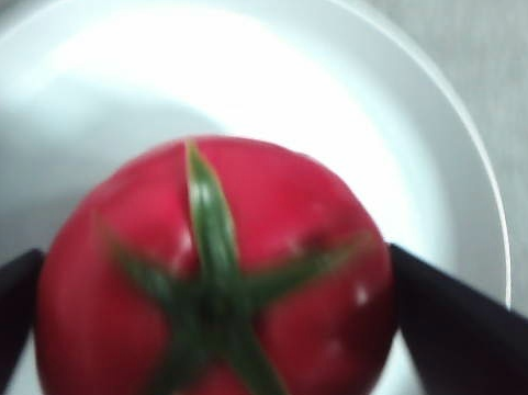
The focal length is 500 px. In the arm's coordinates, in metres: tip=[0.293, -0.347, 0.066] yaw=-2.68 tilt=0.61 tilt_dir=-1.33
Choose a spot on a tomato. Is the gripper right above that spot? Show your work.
Tomato: at (221, 273)
Where the gripper would land: (219, 259)
Gap right in the picture ≈ -0.004 m
Gap up in the picture ≈ -0.002 m
Picture right, in the arm's axes = (cos(yaw), sin(yaw)) = (cos(-2.68), sin(-2.68)) = (-0.895, -0.445)
Picture up, in the arm's axes = (-sin(yaw), cos(yaw)) = (0.445, -0.895)
Move = gap right · picture right + gap up · picture up = -0.004 · (-0.895, -0.445) + (-0.002) · (0.445, -0.895) = (0.003, 0.004) m
Target = tip + move = (0.293, -0.347) + (0.003, 0.004) = (0.296, -0.343) m
Length of the move = √(0.003² + 0.004²) = 0.005 m
Lined up (within 0.02 m)? 0.005 < 0.02, so yes
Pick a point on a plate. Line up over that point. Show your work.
Plate: at (137, 54)
Where the gripper would land: (219, 259)
Gap right in the picture ≈ -0.022 m
Gap up in the picture ≈ 0.065 m
Picture right, in the arm's axes = (cos(yaw), sin(yaw)) = (cos(-2.68), sin(-2.68)) = (-0.895, -0.445)
Picture up, in the arm's axes = (-sin(yaw), cos(yaw)) = (0.445, -0.895)
Move = gap right · picture right + gap up · picture up = -0.022 · (-0.895, -0.445) + 0.065 · (0.445, -0.895) = (0.049, -0.048) m
Target = tip + move = (0.293, -0.347) + (0.049, -0.048) = (0.342, -0.395) m
Length of the move = √(0.049² + (-0.048)²) = 0.069 m
Lined up before the move (within 0.02 m)? 0.069 ≥ 0.02, so no
